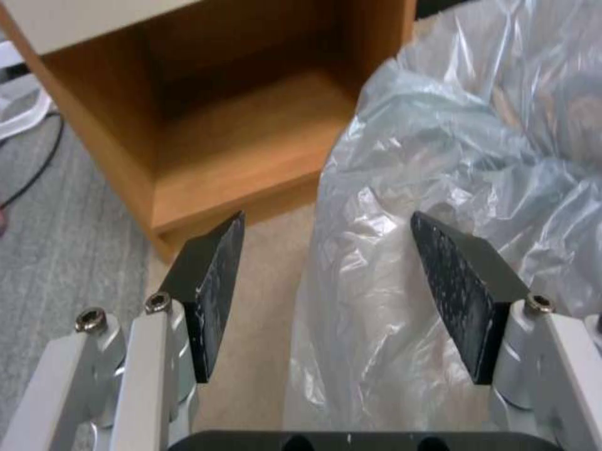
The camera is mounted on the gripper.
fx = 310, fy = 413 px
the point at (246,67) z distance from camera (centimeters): 59.5
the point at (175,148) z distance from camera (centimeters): 51.2
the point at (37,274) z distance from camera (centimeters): 51.9
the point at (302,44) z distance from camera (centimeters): 60.5
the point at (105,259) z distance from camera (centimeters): 51.5
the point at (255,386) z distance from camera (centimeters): 37.8
